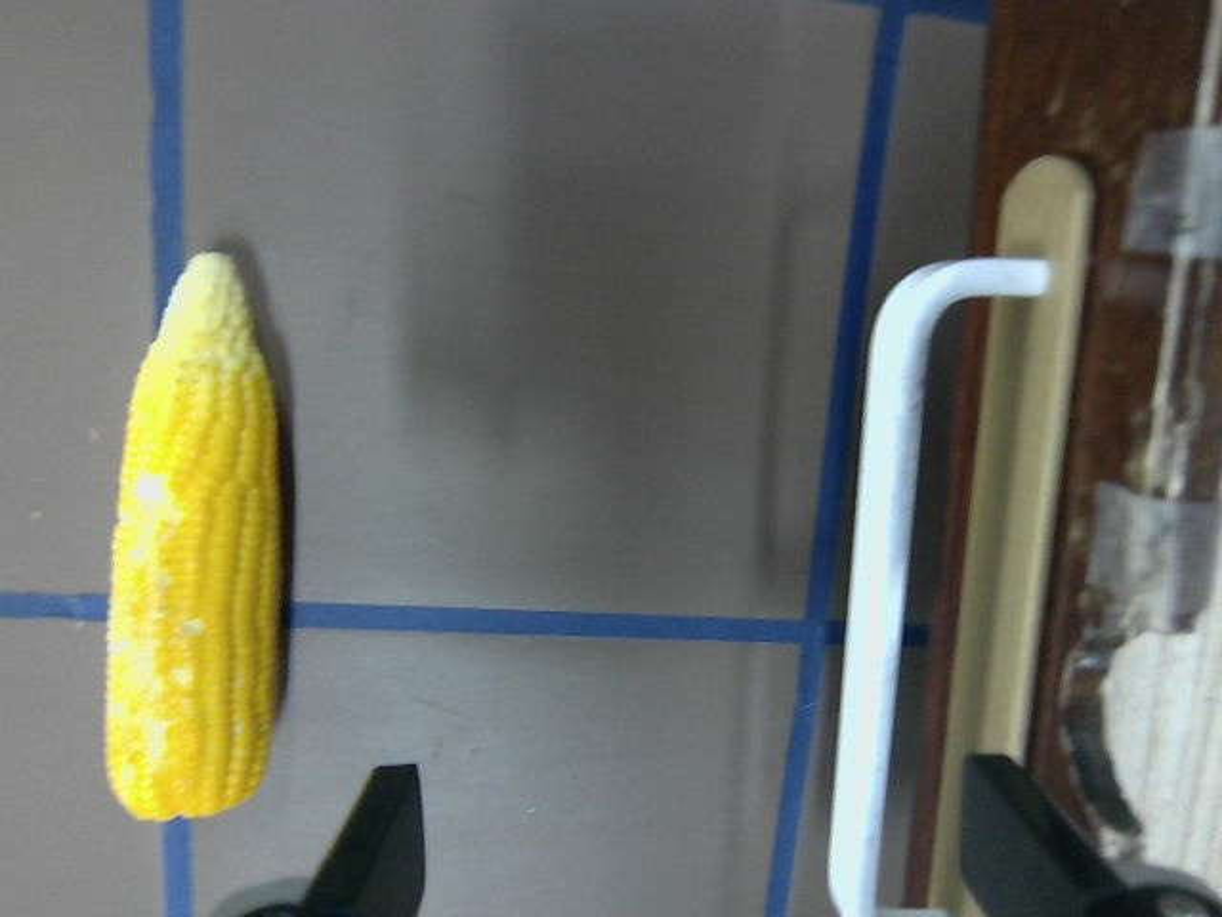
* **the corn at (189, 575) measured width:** 61 millimeters
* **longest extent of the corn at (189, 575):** 185 millimeters
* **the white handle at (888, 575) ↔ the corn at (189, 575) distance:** 208 millimeters
